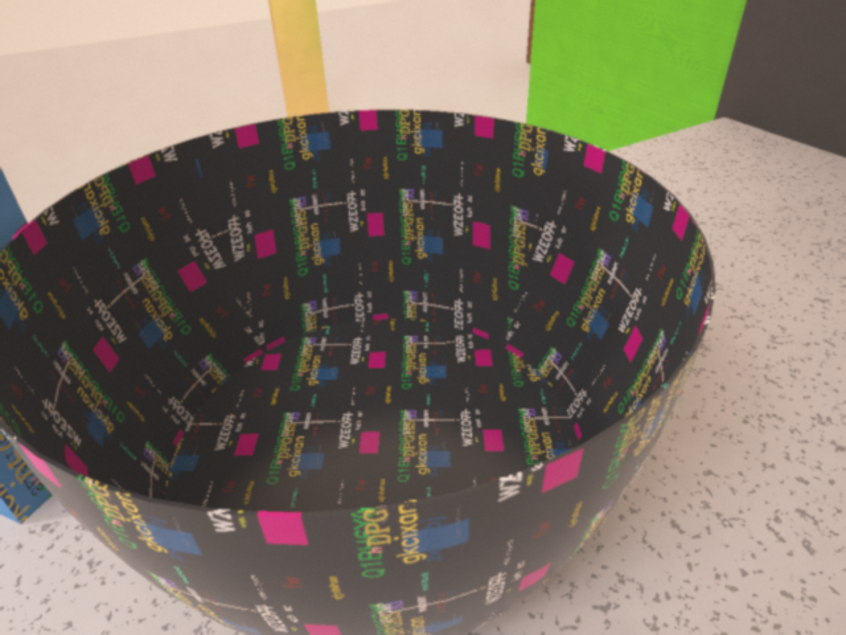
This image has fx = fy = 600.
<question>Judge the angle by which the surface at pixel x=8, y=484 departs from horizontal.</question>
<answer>90°</answer>
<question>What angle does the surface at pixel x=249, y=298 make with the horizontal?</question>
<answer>73°</answer>
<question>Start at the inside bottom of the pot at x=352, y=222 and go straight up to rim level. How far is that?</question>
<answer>12.6 cm</answer>
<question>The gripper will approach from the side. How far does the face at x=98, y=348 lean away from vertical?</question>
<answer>11°</answer>
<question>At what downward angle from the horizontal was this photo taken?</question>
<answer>38°</answer>
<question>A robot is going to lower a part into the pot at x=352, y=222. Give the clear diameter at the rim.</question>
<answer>25.4 cm</answer>
